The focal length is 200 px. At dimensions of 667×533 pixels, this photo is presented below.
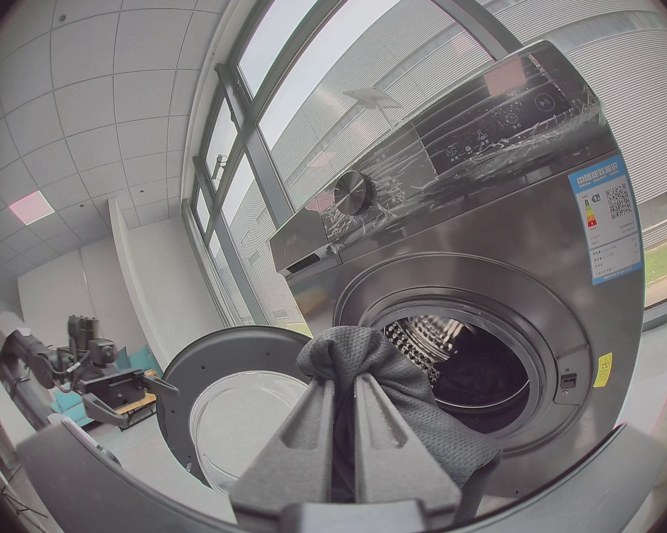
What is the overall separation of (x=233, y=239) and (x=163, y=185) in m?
1.719

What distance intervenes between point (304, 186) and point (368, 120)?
1.990ft

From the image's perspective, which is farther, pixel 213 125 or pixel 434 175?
pixel 213 125

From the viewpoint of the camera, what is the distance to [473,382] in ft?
1.243

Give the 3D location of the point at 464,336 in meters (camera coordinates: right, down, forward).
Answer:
(0.375, 0.204, 0.505)

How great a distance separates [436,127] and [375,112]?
836 mm

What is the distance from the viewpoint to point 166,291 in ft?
9.901

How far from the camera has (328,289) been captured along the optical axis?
1.251ft

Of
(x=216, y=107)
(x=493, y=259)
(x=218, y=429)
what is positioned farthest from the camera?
(x=216, y=107)

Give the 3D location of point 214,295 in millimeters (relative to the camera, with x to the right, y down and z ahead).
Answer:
(-2123, 517, 3322)

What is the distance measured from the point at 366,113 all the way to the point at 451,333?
0.990 metres

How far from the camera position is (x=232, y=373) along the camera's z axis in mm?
338

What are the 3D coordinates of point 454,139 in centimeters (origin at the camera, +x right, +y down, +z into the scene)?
(11.9, -12.6, 16.3)

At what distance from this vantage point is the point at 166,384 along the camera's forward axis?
0.965 feet

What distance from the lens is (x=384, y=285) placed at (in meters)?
0.298

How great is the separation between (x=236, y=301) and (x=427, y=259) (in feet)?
11.326

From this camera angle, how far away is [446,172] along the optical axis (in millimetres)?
176

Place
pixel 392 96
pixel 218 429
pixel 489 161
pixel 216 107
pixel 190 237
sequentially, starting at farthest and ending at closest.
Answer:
1. pixel 190 237
2. pixel 216 107
3. pixel 392 96
4. pixel 218 429
5. pixel 489 161

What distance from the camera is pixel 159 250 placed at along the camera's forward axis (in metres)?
3.119

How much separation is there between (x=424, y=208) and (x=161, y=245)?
4.469 metres

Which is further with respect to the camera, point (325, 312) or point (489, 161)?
point (325, 312)

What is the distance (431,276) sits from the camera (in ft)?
0.793

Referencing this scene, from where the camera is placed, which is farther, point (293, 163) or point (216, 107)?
point (216, 107)
